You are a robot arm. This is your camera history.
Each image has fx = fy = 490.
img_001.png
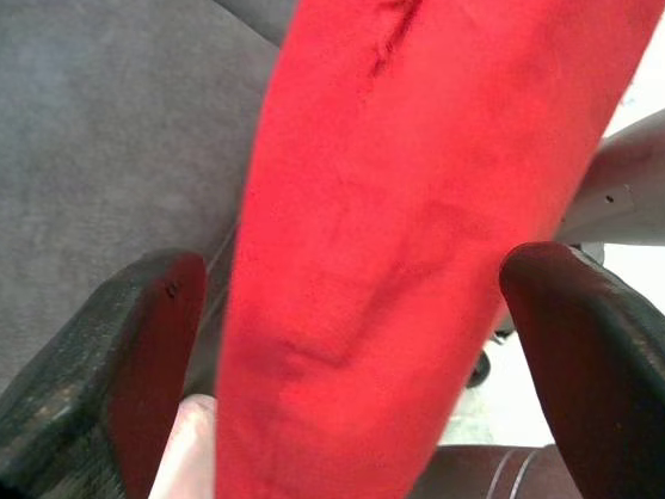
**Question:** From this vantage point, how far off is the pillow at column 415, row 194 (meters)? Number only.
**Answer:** 0.095

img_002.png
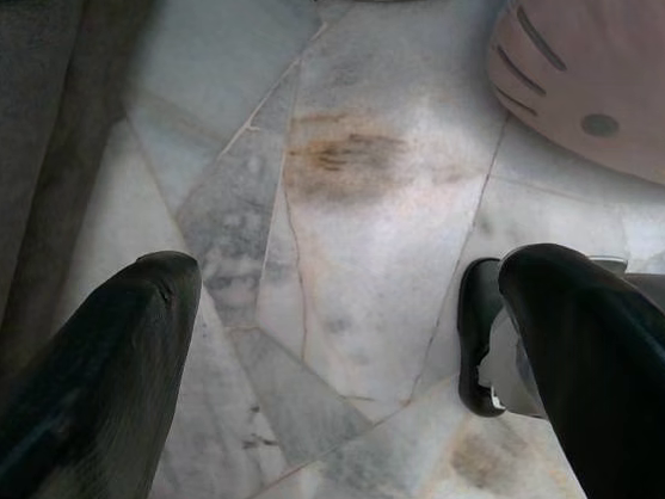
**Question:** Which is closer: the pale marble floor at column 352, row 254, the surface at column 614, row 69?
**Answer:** surface at column 614, row 69

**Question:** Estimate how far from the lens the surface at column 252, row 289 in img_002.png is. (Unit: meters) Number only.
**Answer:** 0.607

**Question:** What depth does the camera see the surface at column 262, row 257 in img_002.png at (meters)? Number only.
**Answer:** 0.605

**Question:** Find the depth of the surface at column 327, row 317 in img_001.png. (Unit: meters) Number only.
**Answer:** 0.096

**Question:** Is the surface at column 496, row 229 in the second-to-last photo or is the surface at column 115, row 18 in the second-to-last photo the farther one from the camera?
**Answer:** surface at column 115, row 18 in the second-to-last photo

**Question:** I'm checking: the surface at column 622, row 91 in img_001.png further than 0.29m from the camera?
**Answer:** no

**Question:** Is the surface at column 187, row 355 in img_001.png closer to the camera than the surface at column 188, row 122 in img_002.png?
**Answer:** yes

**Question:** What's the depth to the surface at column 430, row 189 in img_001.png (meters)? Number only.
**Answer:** 0.096

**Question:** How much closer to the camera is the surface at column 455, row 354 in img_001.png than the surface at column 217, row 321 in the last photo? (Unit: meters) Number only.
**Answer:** 0.500

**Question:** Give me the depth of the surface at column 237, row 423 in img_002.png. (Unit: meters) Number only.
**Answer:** 0.618

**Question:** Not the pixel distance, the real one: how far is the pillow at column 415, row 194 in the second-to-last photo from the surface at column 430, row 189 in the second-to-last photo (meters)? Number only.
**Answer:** 0.003

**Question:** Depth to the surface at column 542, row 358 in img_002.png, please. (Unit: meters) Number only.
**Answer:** 0.089

